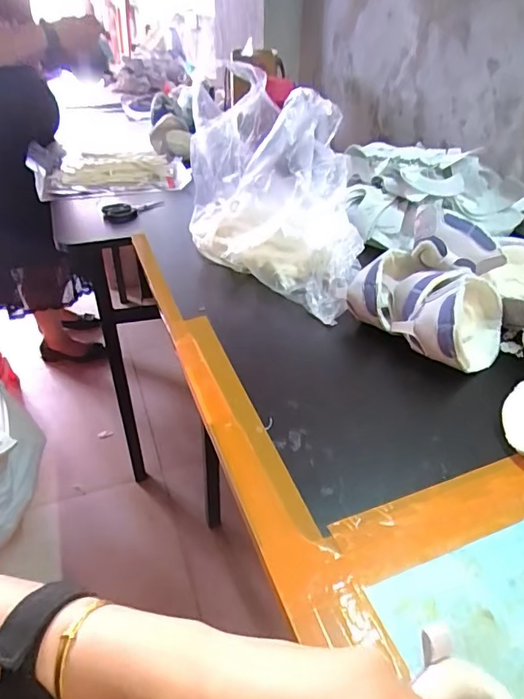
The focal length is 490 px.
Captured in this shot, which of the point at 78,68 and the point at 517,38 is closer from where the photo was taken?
the point at 517,38

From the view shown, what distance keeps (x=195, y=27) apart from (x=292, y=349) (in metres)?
1.836

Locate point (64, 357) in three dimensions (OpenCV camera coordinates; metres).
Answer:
(-0.706, 0.028, 1.741)

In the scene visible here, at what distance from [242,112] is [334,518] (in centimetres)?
62.7

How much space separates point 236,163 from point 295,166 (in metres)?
0.169

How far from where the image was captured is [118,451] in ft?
4.621

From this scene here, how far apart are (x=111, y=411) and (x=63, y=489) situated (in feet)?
1.044

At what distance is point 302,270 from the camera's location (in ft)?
2.180

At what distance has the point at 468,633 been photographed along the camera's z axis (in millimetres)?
296

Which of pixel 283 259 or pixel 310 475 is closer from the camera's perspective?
pixel 310 475

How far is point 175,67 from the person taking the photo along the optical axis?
6.550 ft

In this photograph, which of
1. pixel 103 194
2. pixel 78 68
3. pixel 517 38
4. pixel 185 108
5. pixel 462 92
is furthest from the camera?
pixel 185 108

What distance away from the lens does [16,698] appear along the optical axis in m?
0.248

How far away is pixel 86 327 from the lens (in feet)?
6.234

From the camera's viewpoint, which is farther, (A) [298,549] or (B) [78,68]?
(B) [78,68]

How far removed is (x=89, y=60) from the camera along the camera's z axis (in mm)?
1153

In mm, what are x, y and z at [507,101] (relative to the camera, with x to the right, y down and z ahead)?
(393, -398, 782)

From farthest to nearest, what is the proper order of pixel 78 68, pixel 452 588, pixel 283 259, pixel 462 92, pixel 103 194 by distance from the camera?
pixel 78 68 > pixel 103 194 > pixel 462 92 > pixel 283 259 > pixel 452 588

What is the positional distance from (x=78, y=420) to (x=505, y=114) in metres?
1.406

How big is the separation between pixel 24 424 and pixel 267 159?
0.862 m

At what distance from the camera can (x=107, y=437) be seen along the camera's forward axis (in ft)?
4.782

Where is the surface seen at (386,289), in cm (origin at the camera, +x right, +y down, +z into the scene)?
(13.8, -6.7, 53.9)

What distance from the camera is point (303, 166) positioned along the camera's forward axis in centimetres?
61.6
